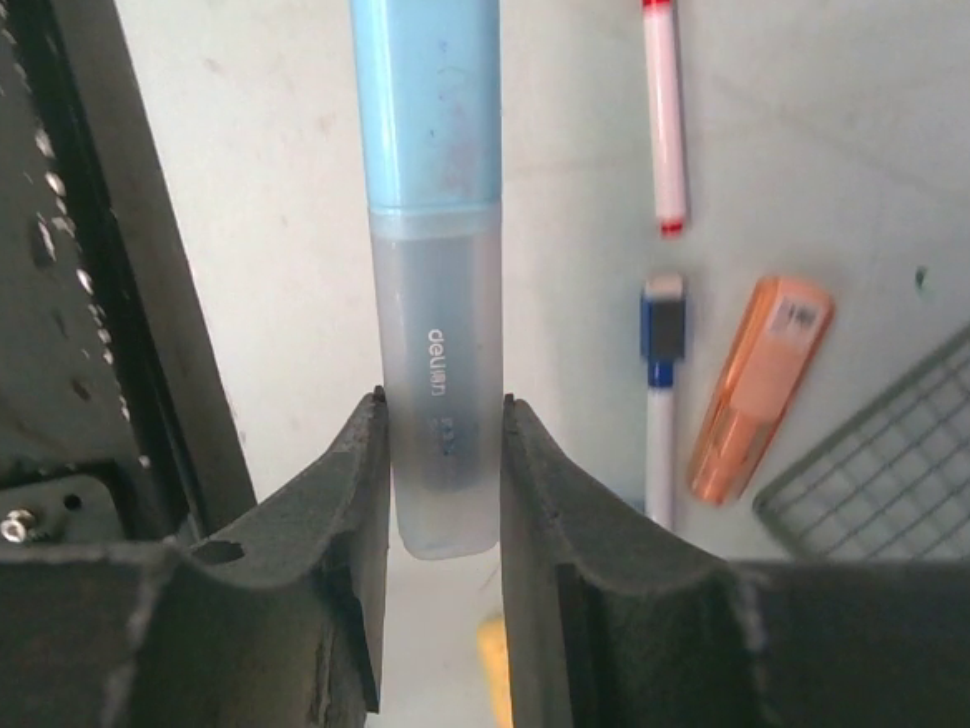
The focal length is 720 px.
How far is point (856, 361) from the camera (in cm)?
25.8
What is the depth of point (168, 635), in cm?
3.6
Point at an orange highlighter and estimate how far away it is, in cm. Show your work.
Position in the image: (789, 304)
Opposite edges: (707, 503), (803, 280)
Span in pixels = √((803 − 707)² + (503 − 280)²) = 243 px
Real span ≈ 8.5 cm
Depth = focal length × real span ÷ span in pixels = 720 × 8.5 ÷ 243 = 25.2 cm
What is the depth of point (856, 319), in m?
0.254
